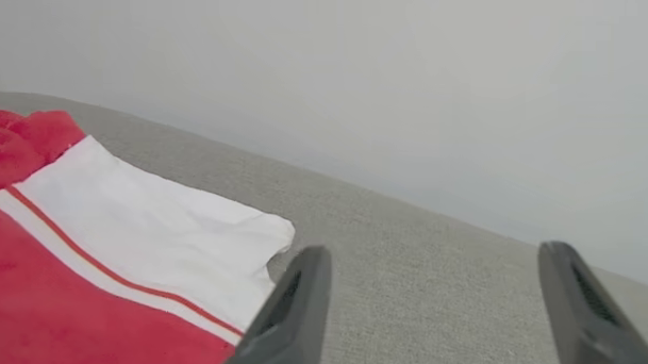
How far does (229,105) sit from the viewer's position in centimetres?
58.9

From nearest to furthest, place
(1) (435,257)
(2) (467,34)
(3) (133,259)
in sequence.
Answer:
(3) (133,259), (1) (435,257), (2) (467,34)

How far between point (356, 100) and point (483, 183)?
17.2cm

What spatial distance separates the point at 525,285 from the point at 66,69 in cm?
51.3

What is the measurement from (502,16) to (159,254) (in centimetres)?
39.0

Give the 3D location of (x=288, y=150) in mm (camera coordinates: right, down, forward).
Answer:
(-37, -35, 600)

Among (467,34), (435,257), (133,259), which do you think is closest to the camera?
(133,259)

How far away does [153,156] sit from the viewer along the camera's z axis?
418 millimetres

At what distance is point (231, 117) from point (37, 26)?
20.7cm

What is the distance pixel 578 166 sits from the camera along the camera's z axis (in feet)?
1.807

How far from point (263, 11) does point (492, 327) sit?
0.380 meters

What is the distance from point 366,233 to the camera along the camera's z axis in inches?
14.81

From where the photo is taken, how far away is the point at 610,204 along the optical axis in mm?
565

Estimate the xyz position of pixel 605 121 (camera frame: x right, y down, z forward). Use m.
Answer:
(0.305, -0.066, 0.522)

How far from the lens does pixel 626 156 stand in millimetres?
536

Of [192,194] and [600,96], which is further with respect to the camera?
[600,96]

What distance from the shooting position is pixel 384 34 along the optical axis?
52.2 cm

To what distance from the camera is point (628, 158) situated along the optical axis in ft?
1.759

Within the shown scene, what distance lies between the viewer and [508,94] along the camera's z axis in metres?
0.527

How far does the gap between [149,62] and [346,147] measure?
0.218m

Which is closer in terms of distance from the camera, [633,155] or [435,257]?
[435,257]

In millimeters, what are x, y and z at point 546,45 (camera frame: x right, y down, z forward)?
(223, -140, 497)
